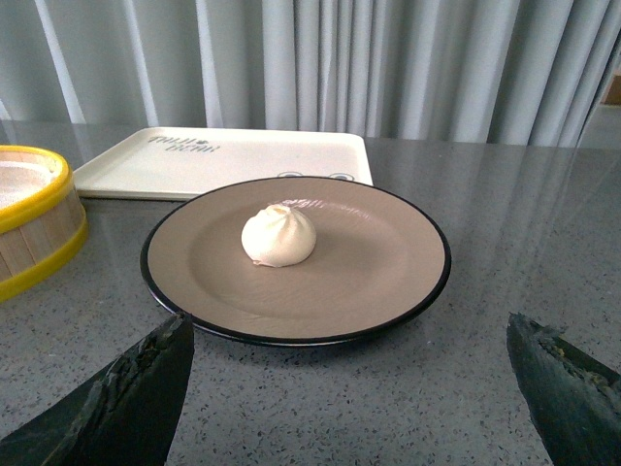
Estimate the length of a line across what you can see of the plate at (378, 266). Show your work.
Real size ≈ 21.2 cm
Edge pixels: (141, 261), (449, 261)
Size in pixels = 449 - 141 = 308 px
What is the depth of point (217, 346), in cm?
26.0
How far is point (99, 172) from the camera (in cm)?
52.8
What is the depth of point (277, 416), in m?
0.216
